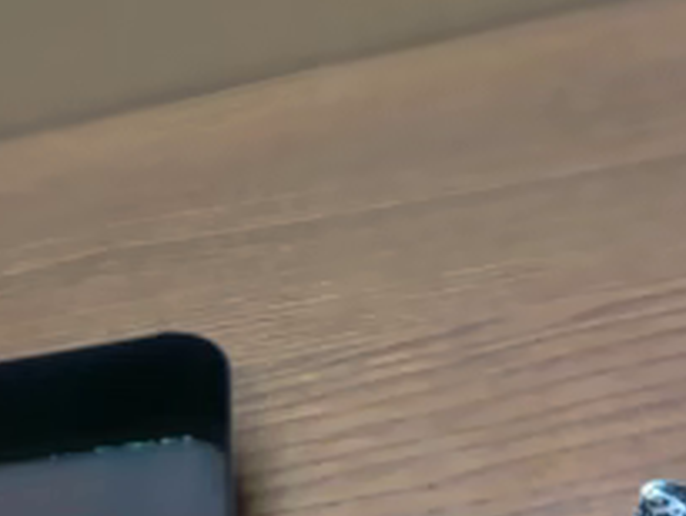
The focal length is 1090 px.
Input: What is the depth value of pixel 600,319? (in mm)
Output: 405 mm.
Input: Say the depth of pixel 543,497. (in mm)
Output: 343 mm.
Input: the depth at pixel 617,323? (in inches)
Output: 15.9 in.
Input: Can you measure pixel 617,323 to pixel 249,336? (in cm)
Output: 12.9 cm.
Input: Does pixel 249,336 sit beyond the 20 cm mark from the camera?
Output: Yes.
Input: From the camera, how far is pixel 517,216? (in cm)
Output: 46.7 cm.
